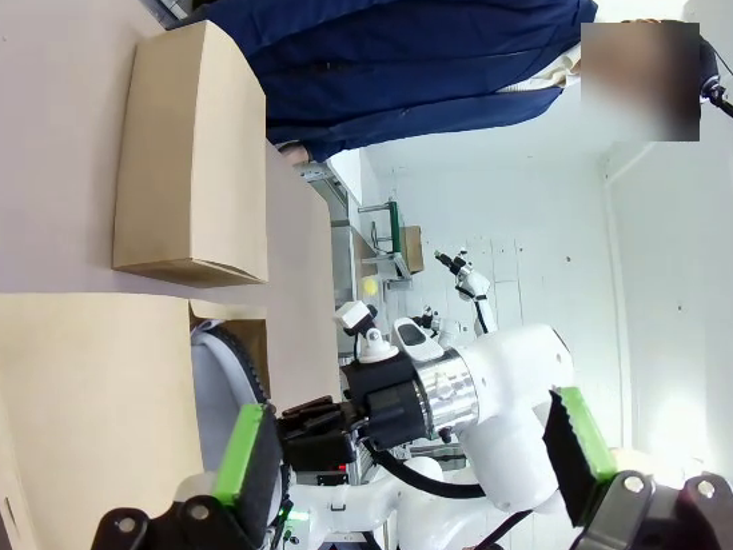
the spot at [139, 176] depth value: 0.4 metres.
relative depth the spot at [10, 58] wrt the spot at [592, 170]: -3.2 metres.
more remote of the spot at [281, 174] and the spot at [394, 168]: The spot at [394, 168].
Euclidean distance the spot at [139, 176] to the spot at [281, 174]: 0.5 metres.
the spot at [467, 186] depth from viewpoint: 3.6 metres.
